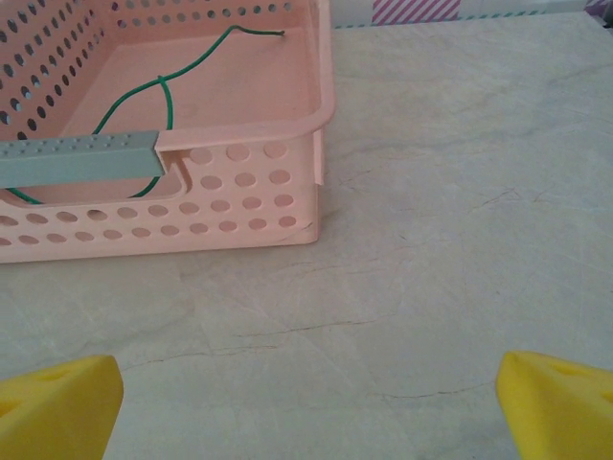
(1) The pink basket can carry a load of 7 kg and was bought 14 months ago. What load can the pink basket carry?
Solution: 7 kg
(2) How far ahead of the fingertips is the baskets @ (249, 129), measured along the gripper's pointing direction? [centimetres]
Solution: 6.6 cm
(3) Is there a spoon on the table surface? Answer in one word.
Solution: No
(4) What translation, sideways and vertical only, points the jaws at the baskets @ (249, 129)? [centimetres]
Solution: Left 2.0 cm, up 4.6 cm
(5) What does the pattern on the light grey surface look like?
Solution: It has a marble-like pattern with thin, darker veins running across it.
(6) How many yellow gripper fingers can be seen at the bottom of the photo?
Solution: Two yellow gripper fingers can be seen.
